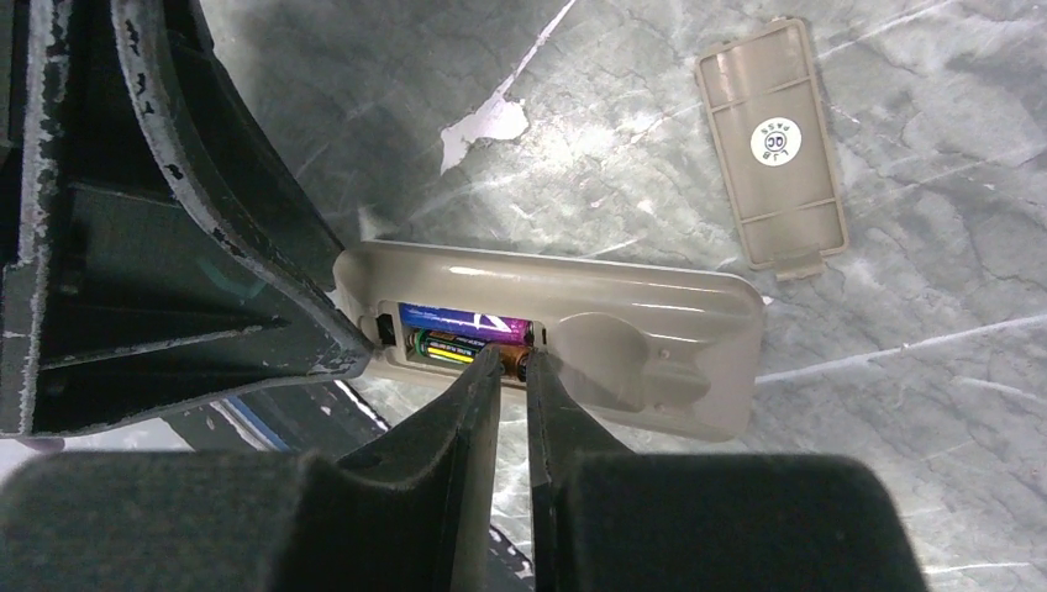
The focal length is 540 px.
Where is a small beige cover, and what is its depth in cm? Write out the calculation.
Location: (757, 80)
Edges: (747, 38), (807, 275)
Apparent size = √((807 - 747)² + (275 - 38)²) = 244 px
Actual size ≈ 5.7 cm
Depth = focal length · actual size / apparent size = 540 · 5.7 / 244 = 12.6 cm
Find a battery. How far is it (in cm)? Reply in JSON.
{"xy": [503, 329], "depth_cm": 15.4}
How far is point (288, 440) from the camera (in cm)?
25.1
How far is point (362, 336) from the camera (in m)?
0.16
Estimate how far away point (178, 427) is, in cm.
27.4
